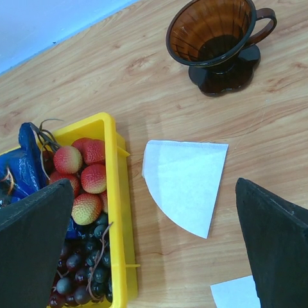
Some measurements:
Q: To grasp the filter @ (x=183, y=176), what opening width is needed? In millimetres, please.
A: about 100 millimetres
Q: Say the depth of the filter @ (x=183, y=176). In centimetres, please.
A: about 34.6 centimetres
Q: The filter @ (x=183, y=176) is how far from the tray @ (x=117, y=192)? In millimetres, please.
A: about 84 millimetres
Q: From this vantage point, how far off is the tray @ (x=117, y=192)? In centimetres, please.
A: about 32.5 centimetres
